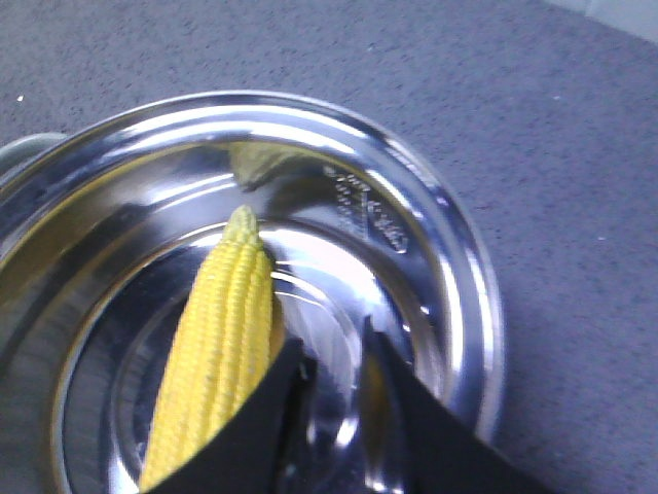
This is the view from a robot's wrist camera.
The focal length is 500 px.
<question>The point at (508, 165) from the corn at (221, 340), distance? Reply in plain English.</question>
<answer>It comes to 253 millimeters.</answer>
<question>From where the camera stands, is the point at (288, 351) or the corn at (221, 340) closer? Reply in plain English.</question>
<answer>The point at (288, 351) is closer to the camera.</answer>
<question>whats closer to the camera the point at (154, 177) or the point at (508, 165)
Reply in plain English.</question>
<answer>That's the point at (154, 177).</answer>
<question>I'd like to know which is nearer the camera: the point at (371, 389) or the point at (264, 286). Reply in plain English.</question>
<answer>Pretty sure it's the point at (371, 389).</answer>
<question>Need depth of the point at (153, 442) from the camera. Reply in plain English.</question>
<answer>210 millimeters from the camera.</answer>
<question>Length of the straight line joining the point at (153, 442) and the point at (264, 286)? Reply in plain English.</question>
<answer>roughly 82 millimeters</answer>
